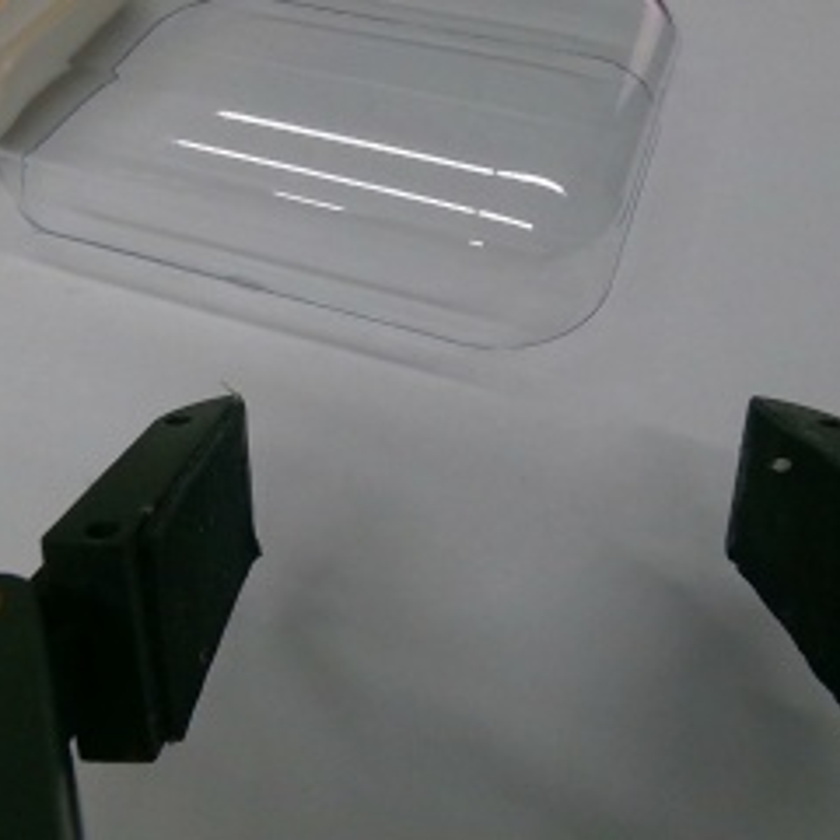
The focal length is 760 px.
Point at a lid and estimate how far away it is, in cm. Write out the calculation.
Location: (369, 155)
Opposite edges: (8, 173), (642, 173)
Apparent span = 642 − 8 = 634 px
Real span ≈ 13.8 cm
Depth = focal length × real span ÷ apparent span = 760 × 13.8 ÷ 634 = 16.5 cm
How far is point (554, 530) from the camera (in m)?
0.119
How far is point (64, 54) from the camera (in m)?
0.173
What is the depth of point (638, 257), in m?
0.151
